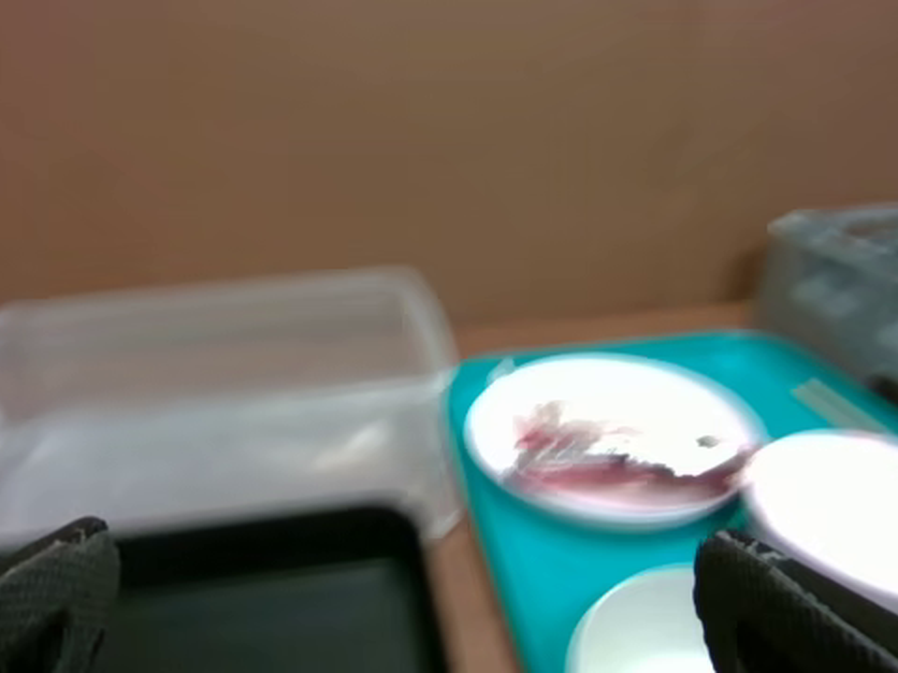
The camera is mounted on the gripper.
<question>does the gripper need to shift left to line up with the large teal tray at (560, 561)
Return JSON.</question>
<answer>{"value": false}</answer>
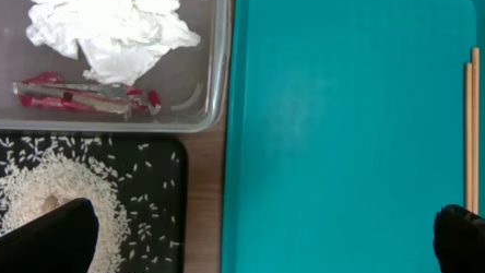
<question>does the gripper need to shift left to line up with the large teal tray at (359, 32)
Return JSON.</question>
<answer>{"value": false}</answer>
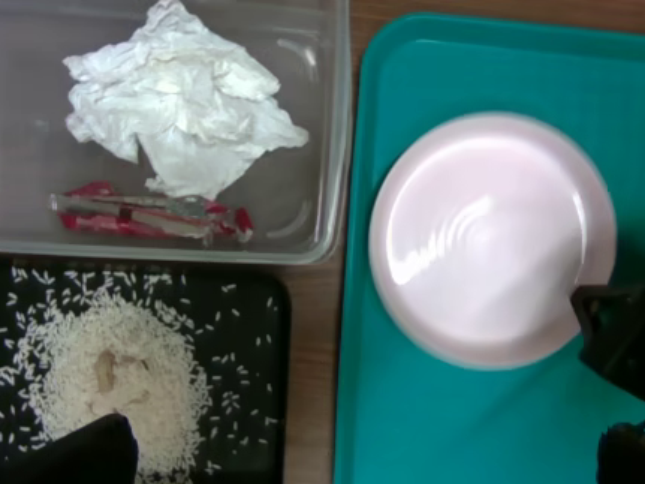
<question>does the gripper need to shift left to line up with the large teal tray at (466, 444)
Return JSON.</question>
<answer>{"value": false}</answer>
